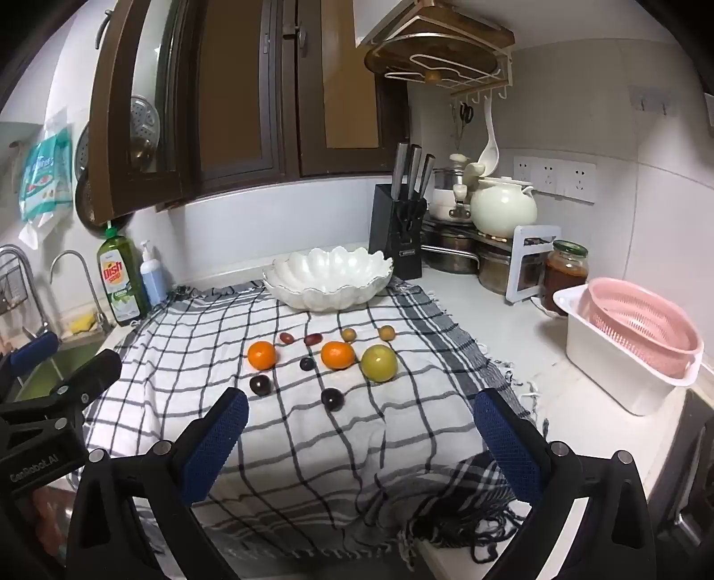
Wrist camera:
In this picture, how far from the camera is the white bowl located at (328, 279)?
67.8 cm.
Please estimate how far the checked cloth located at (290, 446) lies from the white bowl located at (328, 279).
46.9 cm.
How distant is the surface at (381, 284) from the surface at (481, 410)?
43.7 cm.
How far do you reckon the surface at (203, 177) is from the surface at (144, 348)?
54.5 cm.
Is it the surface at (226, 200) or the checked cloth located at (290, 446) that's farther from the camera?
The surface at (226, 200).
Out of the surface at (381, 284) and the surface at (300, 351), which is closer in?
The surface at (300, 351).
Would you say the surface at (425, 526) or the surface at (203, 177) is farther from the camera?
The surface at (203, 177).
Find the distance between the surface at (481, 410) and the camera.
9.8 cm.
